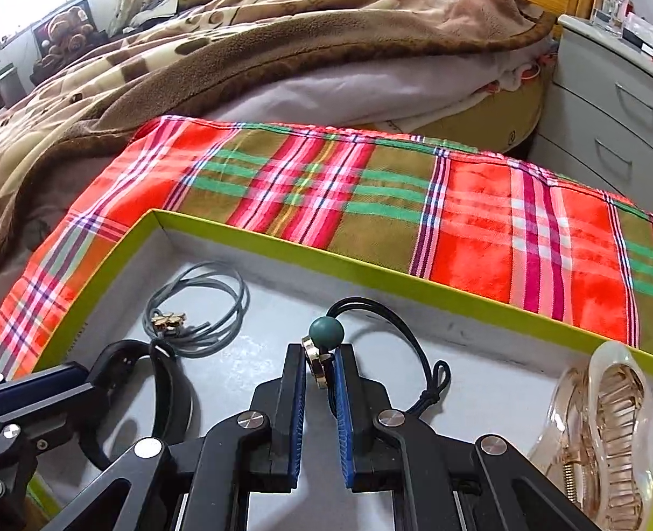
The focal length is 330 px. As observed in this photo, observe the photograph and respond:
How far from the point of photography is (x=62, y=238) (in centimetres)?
19.1

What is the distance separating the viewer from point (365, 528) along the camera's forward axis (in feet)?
0.300

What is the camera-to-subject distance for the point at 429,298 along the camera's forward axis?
120 mm

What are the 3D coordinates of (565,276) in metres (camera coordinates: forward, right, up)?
(0.144, 0.128, -0.005)

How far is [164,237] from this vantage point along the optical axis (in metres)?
0.164

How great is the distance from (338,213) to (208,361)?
0.101 metres

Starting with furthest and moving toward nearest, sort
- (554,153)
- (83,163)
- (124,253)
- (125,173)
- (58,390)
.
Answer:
(554,153) > (83,163) > (125,173) > (124,253) > (58,390)

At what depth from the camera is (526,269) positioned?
14.7 centimetres

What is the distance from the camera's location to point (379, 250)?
0.161 m

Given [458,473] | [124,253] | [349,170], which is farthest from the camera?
[349,170]

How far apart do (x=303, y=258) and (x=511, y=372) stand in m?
0.101

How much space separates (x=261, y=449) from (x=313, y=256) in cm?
7.9

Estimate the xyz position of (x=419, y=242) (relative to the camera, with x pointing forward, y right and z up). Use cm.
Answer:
(16.1, 4.7, 1.1)

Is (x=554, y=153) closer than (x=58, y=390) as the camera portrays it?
No

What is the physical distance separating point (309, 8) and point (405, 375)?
89.2cm

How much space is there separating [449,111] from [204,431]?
546mm

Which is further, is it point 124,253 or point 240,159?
point 240,159

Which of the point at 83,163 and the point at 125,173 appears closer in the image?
the point at 125,173

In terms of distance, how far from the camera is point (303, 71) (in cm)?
36.2

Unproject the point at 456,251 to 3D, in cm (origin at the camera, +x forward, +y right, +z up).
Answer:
(15.7, 6.5, 0.7)

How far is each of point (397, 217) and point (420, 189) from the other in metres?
0.028

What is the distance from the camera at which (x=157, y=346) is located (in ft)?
0.441

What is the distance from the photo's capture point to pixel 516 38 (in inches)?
15.93
